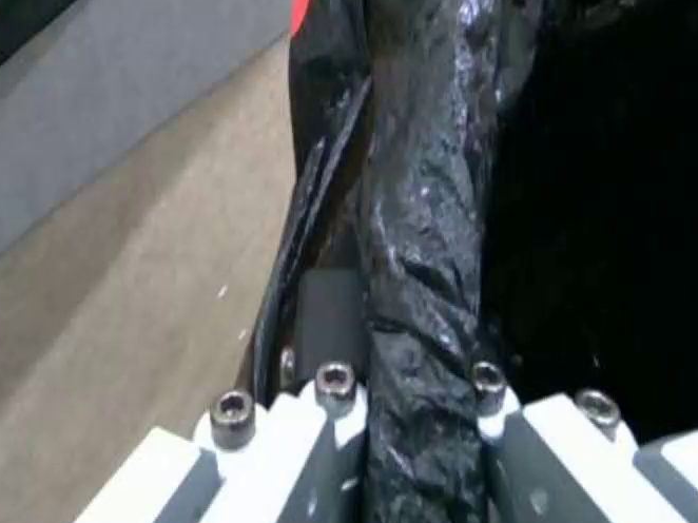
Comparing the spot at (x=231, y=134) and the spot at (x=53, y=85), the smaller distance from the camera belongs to the spot at (x=53, y=85).
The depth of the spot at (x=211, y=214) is 58.0 cm.
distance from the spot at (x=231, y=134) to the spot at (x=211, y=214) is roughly 10.0 cm
